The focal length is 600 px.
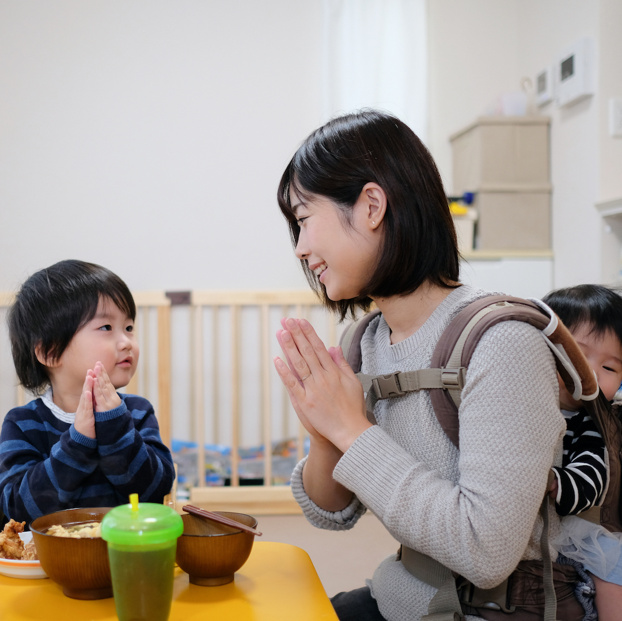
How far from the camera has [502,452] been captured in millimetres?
690

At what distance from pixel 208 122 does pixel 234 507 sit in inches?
67.3

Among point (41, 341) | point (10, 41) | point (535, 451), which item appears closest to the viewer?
point (535, 451)

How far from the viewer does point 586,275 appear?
233cm

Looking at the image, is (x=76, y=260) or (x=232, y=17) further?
(x=232, y=17)

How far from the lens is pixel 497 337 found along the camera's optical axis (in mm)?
738

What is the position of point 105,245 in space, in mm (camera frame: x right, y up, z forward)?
(-925, 290, 2713)

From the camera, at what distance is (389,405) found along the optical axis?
0.89 meters

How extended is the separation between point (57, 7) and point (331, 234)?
2449mm

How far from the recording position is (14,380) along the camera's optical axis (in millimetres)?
2641

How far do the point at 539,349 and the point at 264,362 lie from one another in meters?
1.97

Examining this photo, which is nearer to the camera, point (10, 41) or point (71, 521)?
point (71, 521)

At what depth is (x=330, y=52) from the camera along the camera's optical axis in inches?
105

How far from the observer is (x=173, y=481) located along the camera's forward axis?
112 centimetres

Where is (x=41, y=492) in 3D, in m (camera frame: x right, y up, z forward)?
(-0.43, -0.29, 0.96)

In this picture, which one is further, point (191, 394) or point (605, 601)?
point (191, 394)

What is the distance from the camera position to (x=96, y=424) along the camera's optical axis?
3.14 ft

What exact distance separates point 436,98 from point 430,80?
85 mm

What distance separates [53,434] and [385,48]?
224 centimetres

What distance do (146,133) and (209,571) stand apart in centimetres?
242

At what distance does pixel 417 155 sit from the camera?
0.86 meters

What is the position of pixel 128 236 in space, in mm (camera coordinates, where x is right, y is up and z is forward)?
(-828, 336, 2729)

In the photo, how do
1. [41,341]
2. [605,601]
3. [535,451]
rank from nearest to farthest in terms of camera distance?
[535,451]
[605,601]
[41,341]
